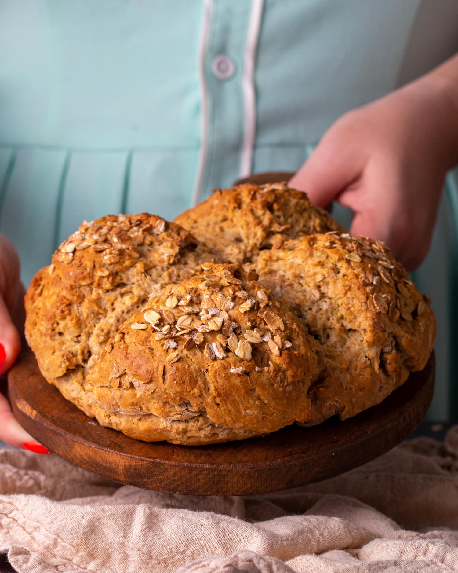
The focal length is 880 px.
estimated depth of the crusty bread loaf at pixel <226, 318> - 42.3 cm.
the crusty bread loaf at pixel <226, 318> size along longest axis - 21.0 cm.
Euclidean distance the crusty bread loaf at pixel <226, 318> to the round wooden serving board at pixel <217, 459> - 6.8 cm.
